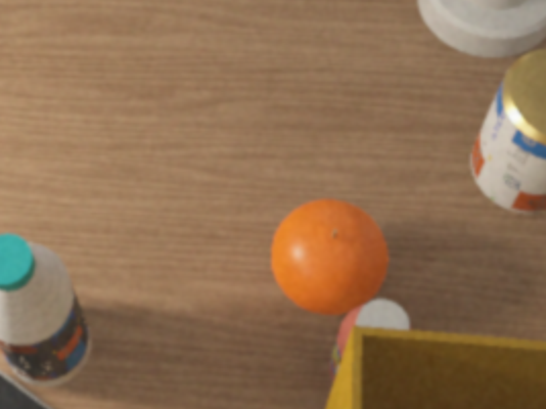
The image puts the bottle located at column 31, row 309 at a depth of 619 millimeters.
Seen from the camera, point column 95, row 109 lies further off than the can located at column 544, row 129 by about 119 millimeters.
Point column 162, row 29 sits deeper in the scene than point column 35, row 266, by 237 millimeters.
For point column 365, row 240 versus point column 172, row 41, closer to the camera is point column 365, row 240.
Point column 487, row 268 sits 781 millimeters from the camera.
The camera's distance to point column 483, row 166 comes out to 779 millimeters.
